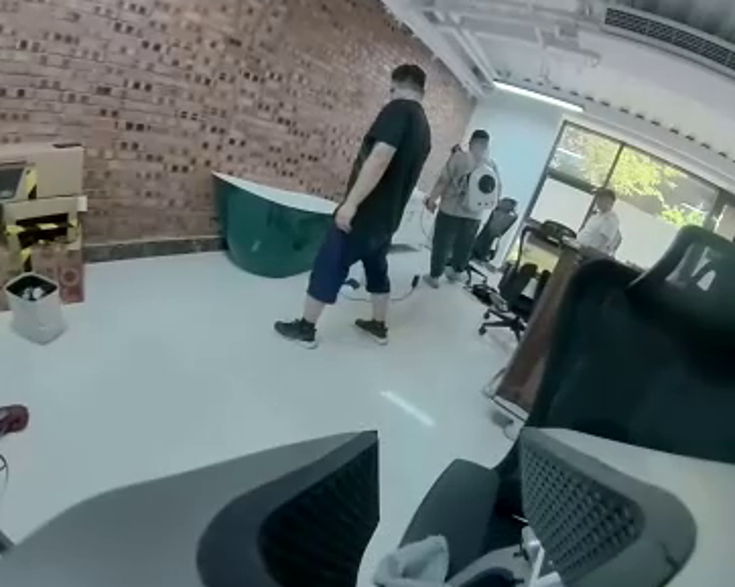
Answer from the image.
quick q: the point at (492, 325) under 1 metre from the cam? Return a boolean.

false

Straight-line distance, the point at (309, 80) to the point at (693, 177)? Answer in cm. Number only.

464.1

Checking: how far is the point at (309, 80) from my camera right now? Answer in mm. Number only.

2220

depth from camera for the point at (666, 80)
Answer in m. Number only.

1.281

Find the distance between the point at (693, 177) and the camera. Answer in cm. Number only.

233.1

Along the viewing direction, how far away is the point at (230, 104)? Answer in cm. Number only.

195.9

